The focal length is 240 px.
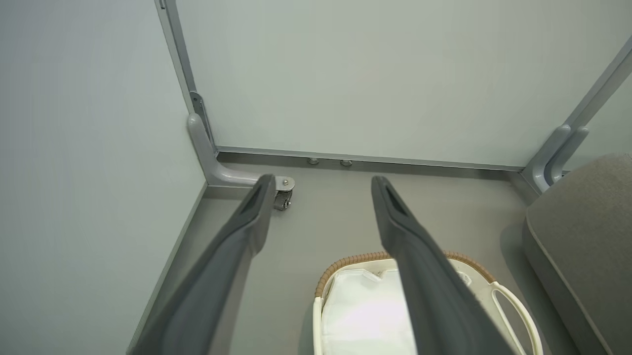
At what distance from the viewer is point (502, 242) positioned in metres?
0.603

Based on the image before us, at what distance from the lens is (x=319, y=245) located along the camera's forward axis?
56.0 centimetres

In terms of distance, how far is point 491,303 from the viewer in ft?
1.221

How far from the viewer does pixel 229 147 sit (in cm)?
66.5

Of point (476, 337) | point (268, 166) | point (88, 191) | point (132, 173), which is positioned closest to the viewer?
point (476, 337)

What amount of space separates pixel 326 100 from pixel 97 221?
0.467 meters

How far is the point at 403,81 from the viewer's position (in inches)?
21.31

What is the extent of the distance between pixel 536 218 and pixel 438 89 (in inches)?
13.63

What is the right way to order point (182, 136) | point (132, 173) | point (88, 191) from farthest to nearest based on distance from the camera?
point (182, 136) → point (132, 173) → point (88, 191)

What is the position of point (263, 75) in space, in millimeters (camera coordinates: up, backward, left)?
(209, -530, 117)

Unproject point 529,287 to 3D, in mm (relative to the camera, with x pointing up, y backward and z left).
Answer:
(-264, -519, -475)

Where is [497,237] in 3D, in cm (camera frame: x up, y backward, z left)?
(-17.5, -61.5, -46.7)

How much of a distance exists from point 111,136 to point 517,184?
1.012 metres

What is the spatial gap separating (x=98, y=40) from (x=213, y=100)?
0.320 meters

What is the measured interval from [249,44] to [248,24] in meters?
0.037

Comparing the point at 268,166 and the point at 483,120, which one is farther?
the point at 268,166

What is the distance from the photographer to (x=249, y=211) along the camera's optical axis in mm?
85

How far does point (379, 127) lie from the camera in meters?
0.624

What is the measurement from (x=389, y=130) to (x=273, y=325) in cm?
50.8

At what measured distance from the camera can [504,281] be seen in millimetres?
528

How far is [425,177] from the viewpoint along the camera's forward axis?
758mm

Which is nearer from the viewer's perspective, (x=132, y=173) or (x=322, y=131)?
(x=132, y=173)
